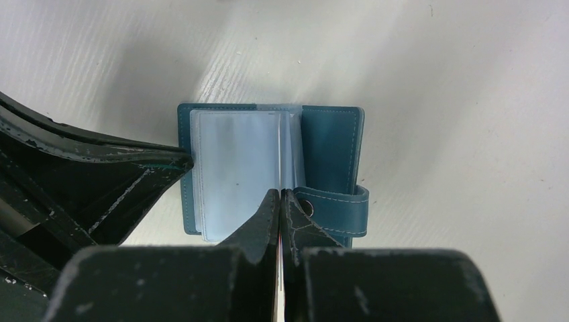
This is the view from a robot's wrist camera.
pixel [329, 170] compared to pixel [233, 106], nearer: Pixel [329, 170].
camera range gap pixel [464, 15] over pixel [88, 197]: 48 mm.
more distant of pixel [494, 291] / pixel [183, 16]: Pixel [494, 291].
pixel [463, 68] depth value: 207 mm.
